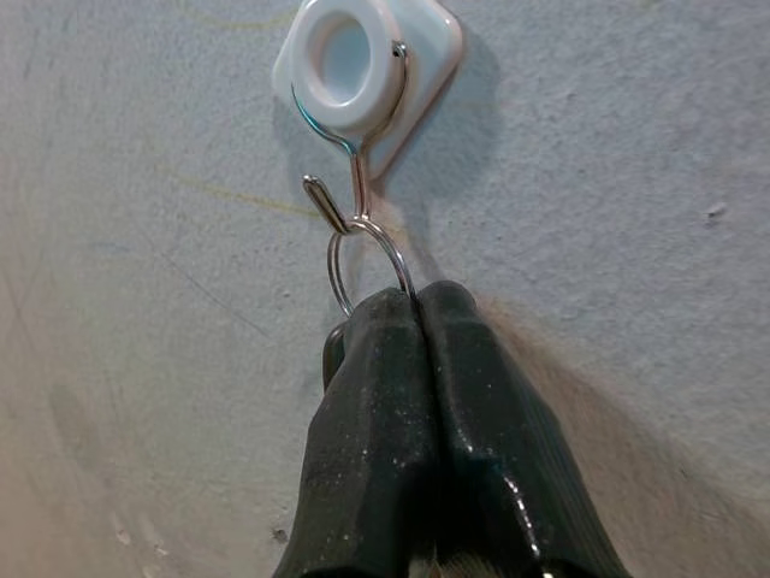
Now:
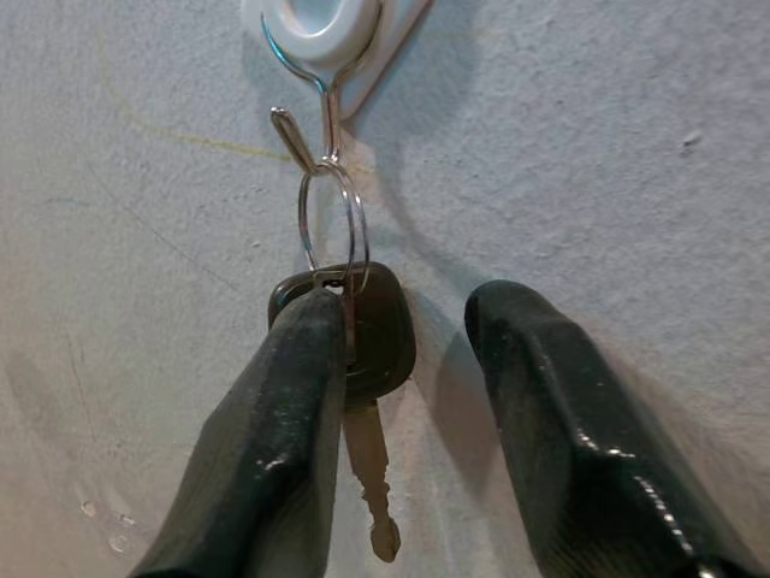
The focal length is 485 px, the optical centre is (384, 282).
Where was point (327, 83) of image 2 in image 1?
[356, 146]
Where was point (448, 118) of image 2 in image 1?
[471, 182]
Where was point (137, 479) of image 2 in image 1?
[171, 513]
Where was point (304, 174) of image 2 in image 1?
[335, 232]
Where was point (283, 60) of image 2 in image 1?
[313, 126]
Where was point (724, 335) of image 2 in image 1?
[757, 405]
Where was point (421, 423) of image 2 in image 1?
hidden
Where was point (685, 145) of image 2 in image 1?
[709, 216]
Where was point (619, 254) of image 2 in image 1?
[644, 320]
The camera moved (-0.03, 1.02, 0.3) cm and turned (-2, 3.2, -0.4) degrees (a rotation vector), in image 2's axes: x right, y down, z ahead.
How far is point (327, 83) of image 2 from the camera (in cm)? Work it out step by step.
Match in image 1: (356, 146)
Lens distortion: small
With the camera's turn undone = (356, 146) rotated by (2, -3.2, 0.4) degrees = (329, 127)
Shift in y = 127 - 83 = 44 px
Pixels from centre = 127 - 282 = -155 px
Depth = (focal length · move down - pixels from centre · move ahead) / shift = (485 · 1.02 - (-155) · 0.3) / 44 = (494.7 - (-46.5)) / 44 = 541.2 / 44 = 12.3 cm
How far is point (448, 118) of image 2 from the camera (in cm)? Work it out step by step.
Match in image 1: (471, 182)
Lens distortion: small
With the camera's turn undone = (471, 182) rotated by (2, -3.2, 0.4) degrees = (445, 166)
Shift in y = 166 - 118 = 48 px
Pixels from centre = 166 - 282 = -116 px
Depth = (focal length · move down - pixels from centre · move ahead) / shift = (485 · 1.02 - (-116) · 0.3) / 48 = (494.7 - (-34.8)) / 48 = 529.5 / 48 = 11.0 cm
